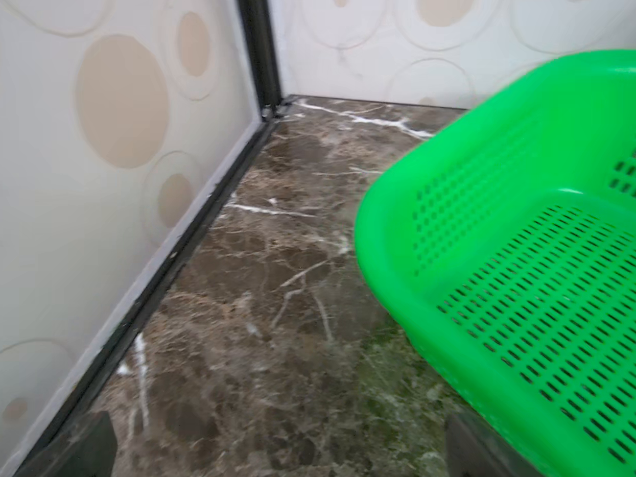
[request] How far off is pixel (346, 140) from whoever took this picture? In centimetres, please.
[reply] Roughly 38.8 centimetres from the viewpoint.
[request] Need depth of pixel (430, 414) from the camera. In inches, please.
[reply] Looks like 8.6 inches.
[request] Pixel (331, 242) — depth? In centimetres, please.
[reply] 30.2 centimetres or so.
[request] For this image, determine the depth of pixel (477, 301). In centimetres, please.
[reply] 25.6 centimetres or so.
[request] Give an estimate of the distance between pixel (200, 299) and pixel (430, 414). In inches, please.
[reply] Approximately 7.1 inches.
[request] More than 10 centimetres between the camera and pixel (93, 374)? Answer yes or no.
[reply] Yes
